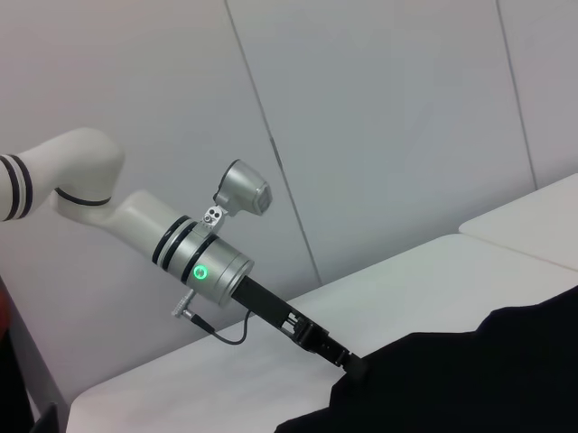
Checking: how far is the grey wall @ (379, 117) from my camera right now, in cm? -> 85.4 centimeters
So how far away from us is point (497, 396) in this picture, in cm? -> 45.5 centimeters
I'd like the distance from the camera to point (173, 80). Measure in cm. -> 77.2 centimeters
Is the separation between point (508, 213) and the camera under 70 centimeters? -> No
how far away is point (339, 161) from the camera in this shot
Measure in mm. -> 857 millimeters
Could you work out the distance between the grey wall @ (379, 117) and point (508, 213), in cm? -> 25.0 centimeters
